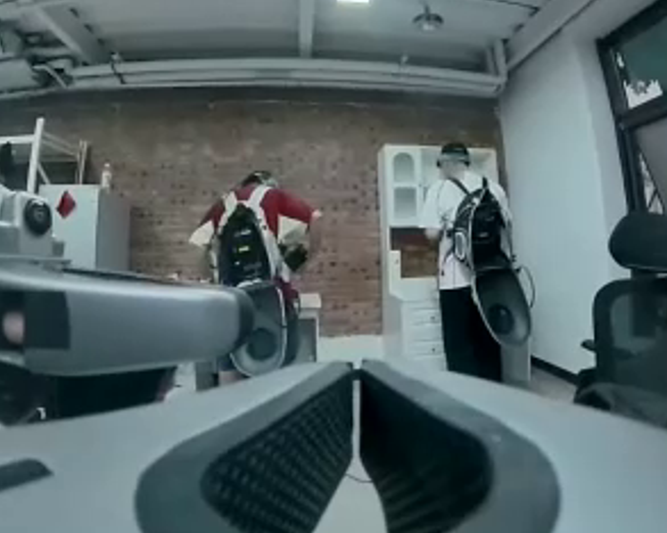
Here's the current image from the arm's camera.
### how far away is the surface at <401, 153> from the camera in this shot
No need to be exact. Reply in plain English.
That's 2.5 m.

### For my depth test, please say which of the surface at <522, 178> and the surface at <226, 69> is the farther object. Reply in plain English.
The surface at <522, 178> is further.

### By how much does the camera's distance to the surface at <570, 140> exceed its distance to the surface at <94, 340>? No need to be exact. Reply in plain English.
Around 1.9 m, I think.

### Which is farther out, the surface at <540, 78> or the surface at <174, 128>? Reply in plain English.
Probably the surface at <174, 128>.

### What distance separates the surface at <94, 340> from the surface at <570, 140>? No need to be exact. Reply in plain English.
roughly 2.8 m

